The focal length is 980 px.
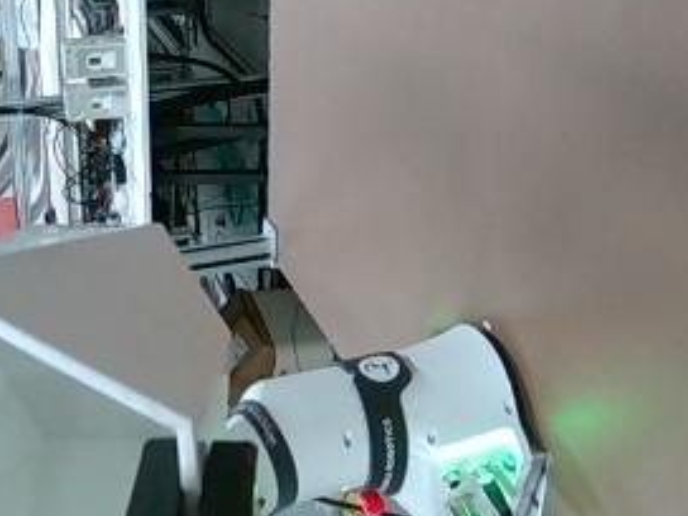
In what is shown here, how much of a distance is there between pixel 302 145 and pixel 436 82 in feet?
1.548

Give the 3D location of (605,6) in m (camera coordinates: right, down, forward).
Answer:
(0.197, -0.191, 0.739)

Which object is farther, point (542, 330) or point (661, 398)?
point (542, 330)

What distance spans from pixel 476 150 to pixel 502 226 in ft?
0.259

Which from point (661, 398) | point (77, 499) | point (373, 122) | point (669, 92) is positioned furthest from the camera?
point (373, 122)

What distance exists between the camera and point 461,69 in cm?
96.8

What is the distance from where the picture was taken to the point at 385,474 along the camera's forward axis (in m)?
0.963

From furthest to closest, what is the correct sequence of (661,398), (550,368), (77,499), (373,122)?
(373,122) > (550,368) > (661,398) > (77,499)

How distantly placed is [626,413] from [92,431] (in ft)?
2.163

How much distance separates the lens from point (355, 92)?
48.54 inches

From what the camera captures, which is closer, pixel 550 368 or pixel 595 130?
pixel 595 130

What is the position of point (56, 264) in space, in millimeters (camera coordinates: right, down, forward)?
(-56, 1, 187)

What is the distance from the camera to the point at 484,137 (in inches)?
37.31

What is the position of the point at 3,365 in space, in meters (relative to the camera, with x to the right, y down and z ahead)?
(-0.071, 0.022, 0.202)

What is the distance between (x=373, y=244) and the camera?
1.258 metres

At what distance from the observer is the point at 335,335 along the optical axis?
145.5 cm

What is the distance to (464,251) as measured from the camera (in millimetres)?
1028

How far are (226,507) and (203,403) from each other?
28 mm

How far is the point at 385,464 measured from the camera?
959 mm

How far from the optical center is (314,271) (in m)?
1.485

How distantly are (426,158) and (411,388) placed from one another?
9.97 inches

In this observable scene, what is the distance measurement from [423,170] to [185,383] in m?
0.927

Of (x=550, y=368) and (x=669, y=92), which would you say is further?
(x=550, y=368)
